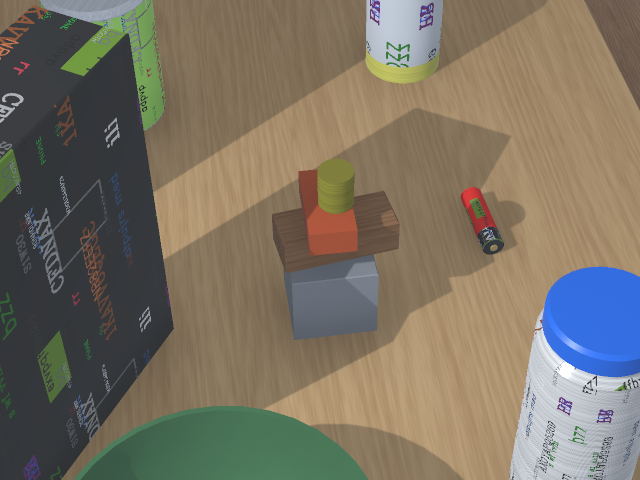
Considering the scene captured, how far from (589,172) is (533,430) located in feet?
0.953

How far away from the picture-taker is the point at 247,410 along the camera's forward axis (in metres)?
0.622

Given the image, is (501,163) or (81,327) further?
(501,163)

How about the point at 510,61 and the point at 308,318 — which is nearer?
the point at 308,318

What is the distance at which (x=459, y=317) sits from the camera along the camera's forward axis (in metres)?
0.745

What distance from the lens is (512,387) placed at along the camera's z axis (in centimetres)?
70.7

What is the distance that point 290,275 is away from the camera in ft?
2.307

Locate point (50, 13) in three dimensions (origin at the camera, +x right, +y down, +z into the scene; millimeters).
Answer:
(-132, -111, 596)

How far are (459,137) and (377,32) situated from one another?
9.9cm

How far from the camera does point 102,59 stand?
570 millimetres

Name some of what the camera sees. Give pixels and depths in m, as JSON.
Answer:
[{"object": "block", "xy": [323, 223], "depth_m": 0.676}]

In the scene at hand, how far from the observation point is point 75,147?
57.2cm

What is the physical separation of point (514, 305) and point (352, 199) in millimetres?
140

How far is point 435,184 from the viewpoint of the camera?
82.9cm

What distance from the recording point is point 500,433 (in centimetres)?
68.5

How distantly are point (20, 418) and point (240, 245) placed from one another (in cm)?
22.7

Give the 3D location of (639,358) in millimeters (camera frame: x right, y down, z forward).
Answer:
(141, 52, 534)

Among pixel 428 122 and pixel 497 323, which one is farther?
pixel 428 122
